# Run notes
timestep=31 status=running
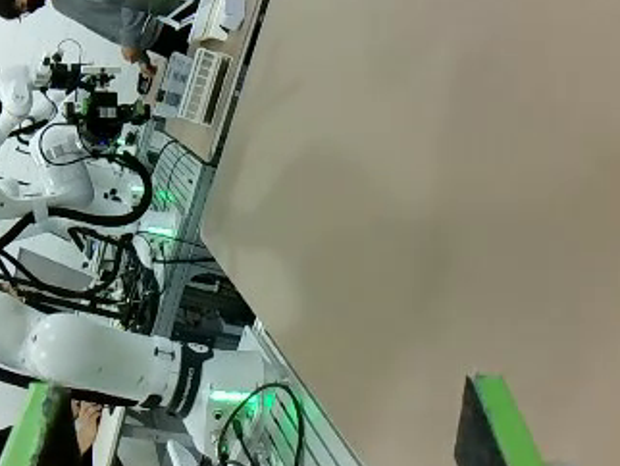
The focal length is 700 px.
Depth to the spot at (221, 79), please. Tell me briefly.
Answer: 82.1 in, roughly.
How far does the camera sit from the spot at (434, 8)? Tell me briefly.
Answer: About 25.1 in.
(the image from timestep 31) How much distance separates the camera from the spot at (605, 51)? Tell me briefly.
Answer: Roughly 16.0 in.
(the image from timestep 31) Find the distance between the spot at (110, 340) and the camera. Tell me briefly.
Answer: Looks like 41.9 in.
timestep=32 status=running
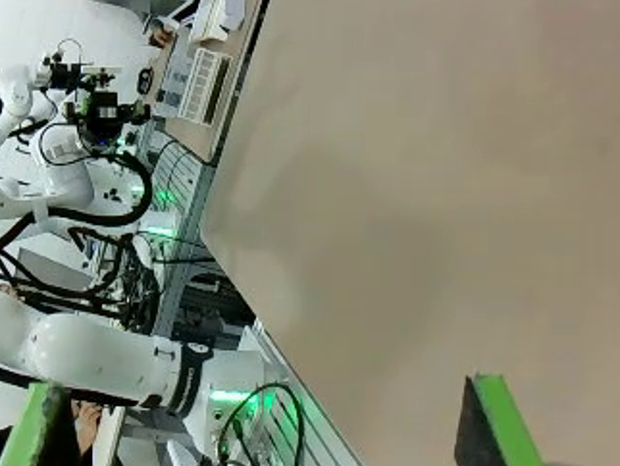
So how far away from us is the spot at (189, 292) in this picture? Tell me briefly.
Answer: Maybe 87.5 in.
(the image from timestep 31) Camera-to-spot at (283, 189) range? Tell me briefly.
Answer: Close to 35.4 in.
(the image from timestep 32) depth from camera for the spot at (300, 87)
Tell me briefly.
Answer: The camera is 37.0 in from the spot at (300, 87).
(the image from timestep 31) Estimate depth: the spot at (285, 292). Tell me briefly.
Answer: The depth is 31.4 in.
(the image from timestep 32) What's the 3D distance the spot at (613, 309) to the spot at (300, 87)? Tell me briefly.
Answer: Somewhere around 25.8 in.
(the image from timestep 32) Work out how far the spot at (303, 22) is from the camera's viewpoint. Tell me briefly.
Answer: 39.6 in, roughly.
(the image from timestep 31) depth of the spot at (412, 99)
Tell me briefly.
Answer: Its depth is about 25.0 in.
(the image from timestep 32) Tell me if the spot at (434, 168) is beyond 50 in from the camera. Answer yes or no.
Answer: No.
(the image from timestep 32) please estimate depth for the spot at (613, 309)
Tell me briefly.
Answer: The spot at (613, 309) sits about 14.1 in away.
